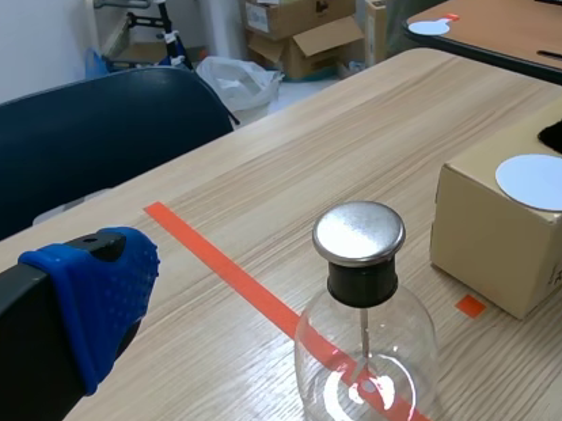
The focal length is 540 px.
Of the thin rod seen at x=364, y=333 and point x=493, y=213, which is a longer way from the camera?
point x=493, y=213
Which is farther from the spot the photo was taken from, point x=56, y=219 or point x=555, y=380?
point x=56, y=219
What is the distance between the thin rod seen at x=364, y=333 and point x=456, y=125, measured point to point? In cm, please. A rough figure will do. Write numbers in words.
forty-three centimetres
